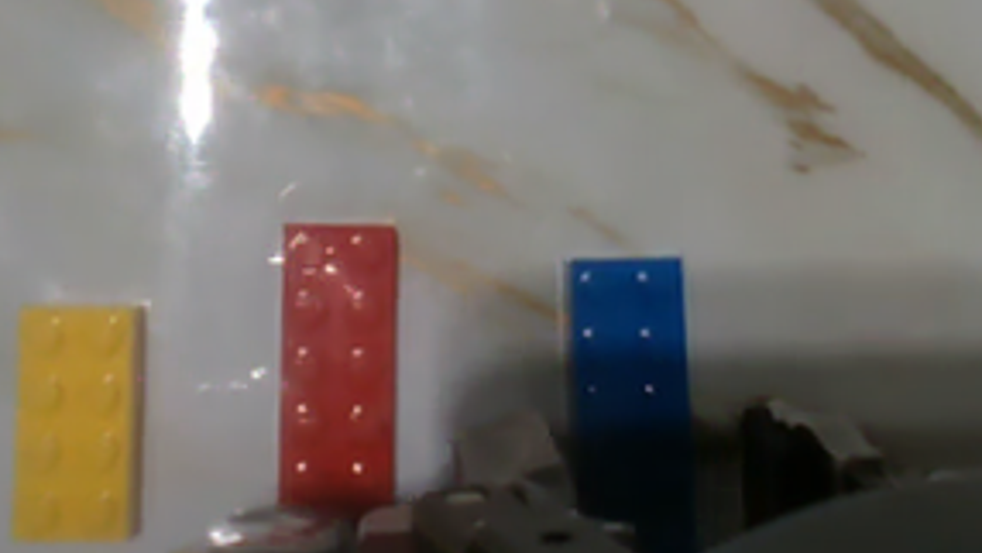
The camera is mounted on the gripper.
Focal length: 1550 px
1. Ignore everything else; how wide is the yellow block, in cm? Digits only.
1.6
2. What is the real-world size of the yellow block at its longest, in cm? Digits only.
3.2
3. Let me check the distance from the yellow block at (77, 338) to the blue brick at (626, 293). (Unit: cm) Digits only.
7.8
